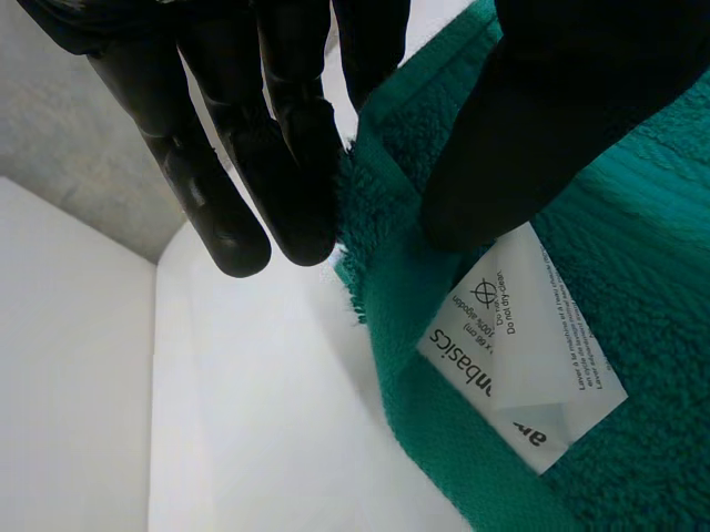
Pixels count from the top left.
Looking through the camera, pixel x=42, y=236 is about 47.3 cm away.
The camera sees pixel x=119, y=327 at a depth of 44.0 cm.
The camera sees pixel x=165, y=274 at a depth of 55.4 cm.
From the viewpoint of this photo, pixel x=117, y=299 is 47.7 cm away.
